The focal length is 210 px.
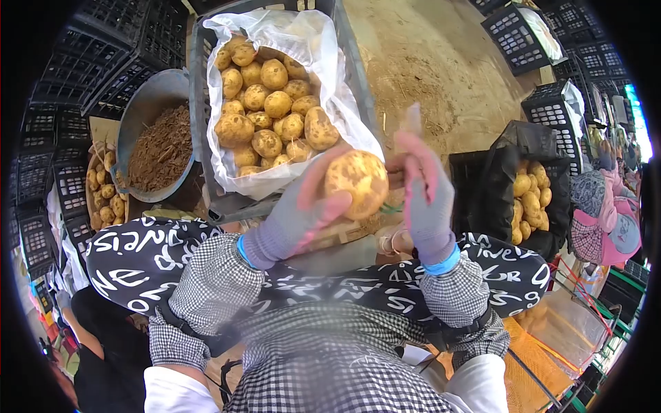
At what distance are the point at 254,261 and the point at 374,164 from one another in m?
0.172

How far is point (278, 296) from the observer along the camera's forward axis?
332 millimetres

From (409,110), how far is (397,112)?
1.80 inches

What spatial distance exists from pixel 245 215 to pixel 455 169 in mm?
686

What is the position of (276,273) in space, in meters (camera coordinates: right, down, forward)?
(-0.109, 0.119, 0.379)

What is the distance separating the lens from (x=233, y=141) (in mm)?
400

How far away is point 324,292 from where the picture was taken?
1.184 ft

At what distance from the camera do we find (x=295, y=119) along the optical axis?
0.414 metres

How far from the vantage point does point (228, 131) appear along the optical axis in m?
0.376

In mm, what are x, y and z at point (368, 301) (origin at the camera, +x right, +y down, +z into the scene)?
(59, 159, 347)

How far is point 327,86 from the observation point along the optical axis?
32.9 cm

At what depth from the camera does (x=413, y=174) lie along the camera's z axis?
0.233 m

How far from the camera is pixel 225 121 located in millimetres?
365

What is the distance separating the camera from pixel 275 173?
342 mm

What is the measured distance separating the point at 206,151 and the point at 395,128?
1.765 ft

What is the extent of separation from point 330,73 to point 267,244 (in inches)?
12.37

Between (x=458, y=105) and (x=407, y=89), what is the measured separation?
0.734 feet

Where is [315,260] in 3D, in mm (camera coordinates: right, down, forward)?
(-44, 114, 483)
